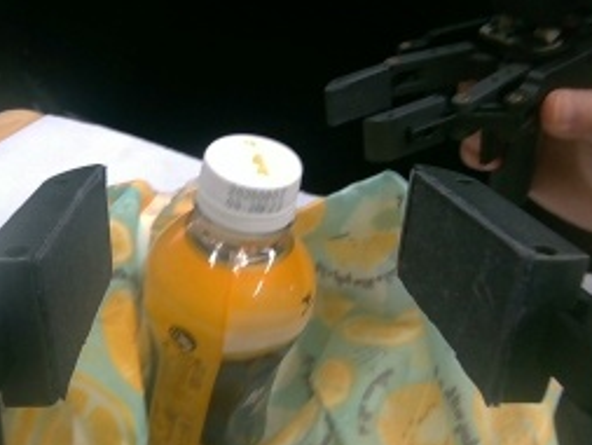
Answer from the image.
The depth gap between pixel <586, 411> and the farther pixel <179, 305> is 82 mm.
The depth of pixel <85, 38> is 1214 mm.
In the comparison between pixel <246, 298> and pixel <62, 223>, the closer to the camera is pixel <62, 223>.
